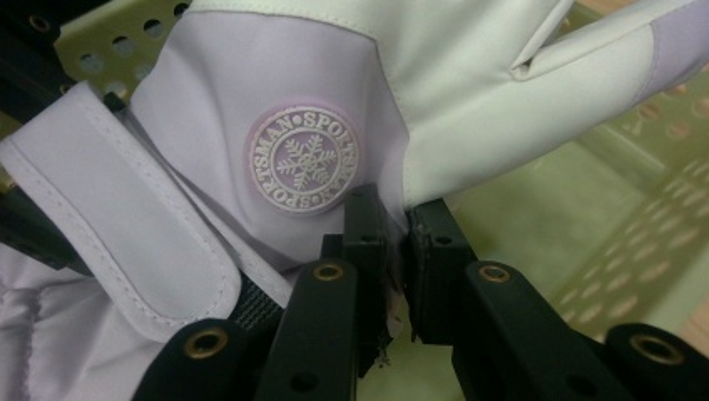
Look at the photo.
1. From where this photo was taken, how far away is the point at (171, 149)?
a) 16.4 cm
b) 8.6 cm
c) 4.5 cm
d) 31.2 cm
b
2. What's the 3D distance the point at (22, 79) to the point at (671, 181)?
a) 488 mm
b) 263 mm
b
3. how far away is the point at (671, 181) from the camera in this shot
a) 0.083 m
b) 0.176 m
b
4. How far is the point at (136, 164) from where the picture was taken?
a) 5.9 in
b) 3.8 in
b
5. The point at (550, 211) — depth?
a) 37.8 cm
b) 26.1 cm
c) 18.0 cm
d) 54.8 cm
c
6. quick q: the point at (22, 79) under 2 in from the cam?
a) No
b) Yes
a
